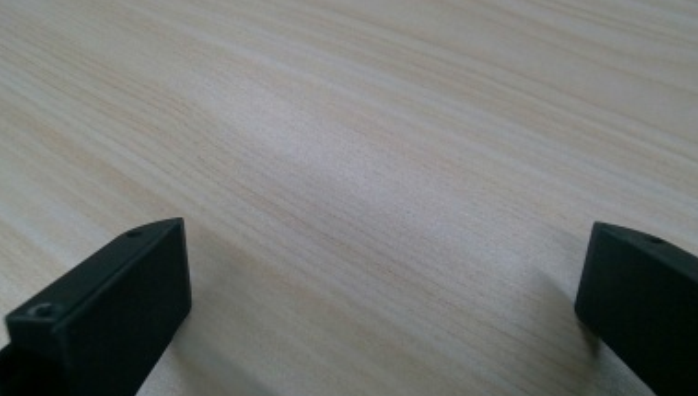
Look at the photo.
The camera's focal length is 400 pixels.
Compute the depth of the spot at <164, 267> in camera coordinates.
74 millimeters

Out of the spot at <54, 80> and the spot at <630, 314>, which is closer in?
the spot at <630, 314>

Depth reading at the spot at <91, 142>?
119 millimeters

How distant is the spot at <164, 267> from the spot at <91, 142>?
70 millimeters

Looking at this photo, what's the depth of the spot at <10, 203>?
110 millimeters

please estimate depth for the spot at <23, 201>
110 millimeters

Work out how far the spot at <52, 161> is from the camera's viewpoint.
116 millimeters

